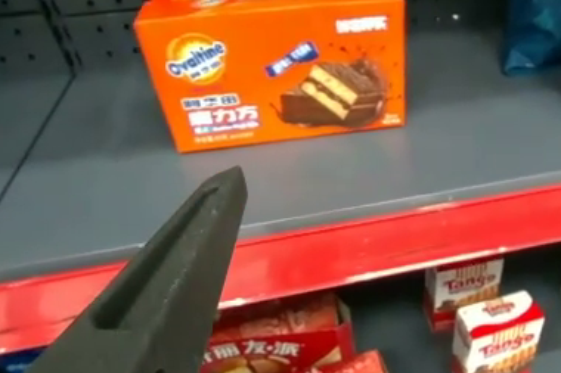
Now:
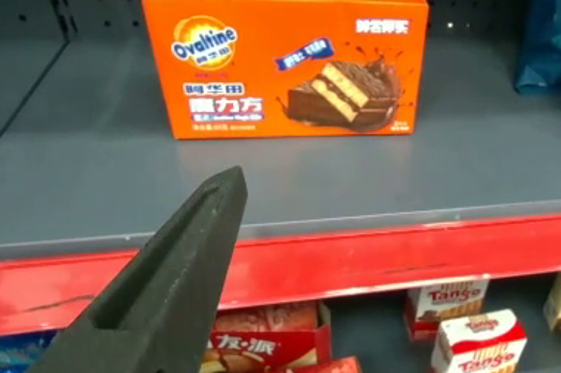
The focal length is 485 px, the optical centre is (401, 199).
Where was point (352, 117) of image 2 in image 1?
[343, 114]
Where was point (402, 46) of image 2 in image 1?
[383, 41]
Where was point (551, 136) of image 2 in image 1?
[540, 113]
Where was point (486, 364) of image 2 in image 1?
[506, 347]
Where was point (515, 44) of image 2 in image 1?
[501, 29]
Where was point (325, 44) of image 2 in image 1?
[310, 48]
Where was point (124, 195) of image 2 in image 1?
[136, 208]
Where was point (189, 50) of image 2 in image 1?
[183, 67]
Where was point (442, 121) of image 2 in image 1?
[435, 110]
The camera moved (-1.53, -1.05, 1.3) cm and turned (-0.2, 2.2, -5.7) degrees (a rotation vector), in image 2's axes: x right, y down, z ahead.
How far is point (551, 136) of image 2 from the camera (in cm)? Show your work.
Same point in image 1: (540, 113)
Lens distortion: small
Corrected for the turn = (540, 113) rotated by (0.2, -2.2, 5.7) degrees = (528, 125)
Parallax in x = 528 - 551 = -23 px
Pixels from centre = 528 - 401 = 127 px
Depth = (focal length * move right - pixels from centre * move ahead) / parallax = (485 * (-1.53) - 127 * 1.3) / (-23) = (-742.05 - 165.1) / (-23) = -907.15 / (-23) = 39.4 cm
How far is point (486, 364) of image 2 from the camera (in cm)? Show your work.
Same point in image 1: (506, 347)
Lens distortion: small
Corrected for the turn = (506, 347) rotated by (0.2, -2.2, 5.7) degrees = (472, 353)
Parallax in x = 472 - 486 = -14 px
Pixels from centre = 472 - 401 = 71 px
Depth = (focal length * move right - pixels from centre * move ahead) / parallax = (485 * (-1.53) - 71 * 1.3) / (-14) = (-742.05 - 92.3) / (-14) = -834.35 / (-14) = 59.6 cm
